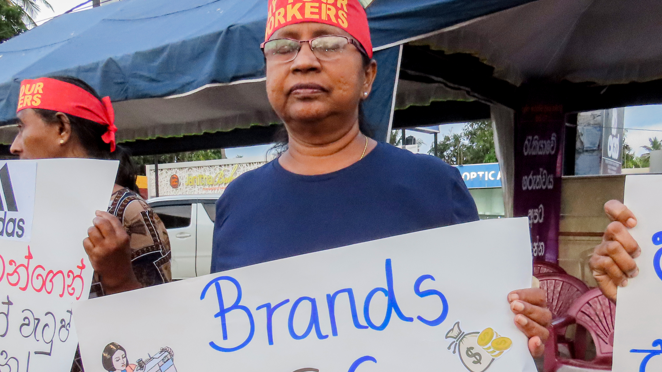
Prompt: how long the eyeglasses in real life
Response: Approximately 16.0cm

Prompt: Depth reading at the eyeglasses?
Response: Approximately 116.8cm

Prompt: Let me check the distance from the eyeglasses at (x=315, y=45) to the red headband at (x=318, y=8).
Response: Approximately 6.4cm

